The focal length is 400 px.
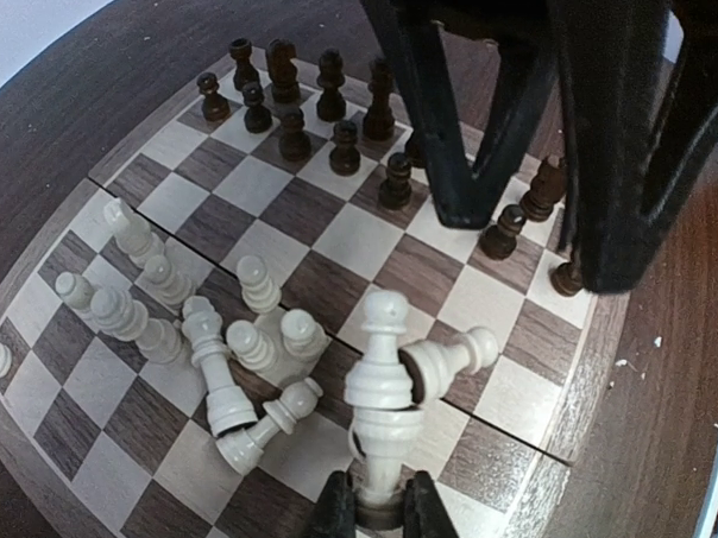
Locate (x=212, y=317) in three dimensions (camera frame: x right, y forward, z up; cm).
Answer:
(-5.5, 14.3, -1.8)

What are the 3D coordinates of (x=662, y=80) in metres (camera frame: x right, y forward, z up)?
(0.318, 0.307, 0.205)

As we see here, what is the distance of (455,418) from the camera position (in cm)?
14.0

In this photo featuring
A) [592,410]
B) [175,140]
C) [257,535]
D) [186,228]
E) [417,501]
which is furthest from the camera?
[175,140]

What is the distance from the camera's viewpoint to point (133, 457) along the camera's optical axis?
0.427 ft

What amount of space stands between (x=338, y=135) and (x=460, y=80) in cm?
15.3

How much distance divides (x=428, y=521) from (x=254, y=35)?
357mm

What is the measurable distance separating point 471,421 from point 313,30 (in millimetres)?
319

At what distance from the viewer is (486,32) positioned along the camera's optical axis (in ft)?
0.316

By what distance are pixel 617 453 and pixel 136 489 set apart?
0.713ft

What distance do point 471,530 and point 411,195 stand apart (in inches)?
5.81

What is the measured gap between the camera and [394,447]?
0.272 feet

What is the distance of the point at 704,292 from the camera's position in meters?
0.195

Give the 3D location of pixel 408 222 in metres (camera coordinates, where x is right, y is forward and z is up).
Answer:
(0.022, 0.180, 0.021)

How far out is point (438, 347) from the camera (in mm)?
92

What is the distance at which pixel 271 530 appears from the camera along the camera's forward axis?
121mm

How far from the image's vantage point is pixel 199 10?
0.330m

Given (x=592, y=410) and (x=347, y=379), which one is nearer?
(x=347, y=379)

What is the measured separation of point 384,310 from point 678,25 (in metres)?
0.552

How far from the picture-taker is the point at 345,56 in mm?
281

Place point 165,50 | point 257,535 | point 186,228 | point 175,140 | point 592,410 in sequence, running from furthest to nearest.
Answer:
point 165,50 → point 175,140 → point 186,228 → point 592,410 → point 257,535

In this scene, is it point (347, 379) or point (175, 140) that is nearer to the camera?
point (347, 379)

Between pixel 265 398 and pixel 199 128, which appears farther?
pixel 199 128
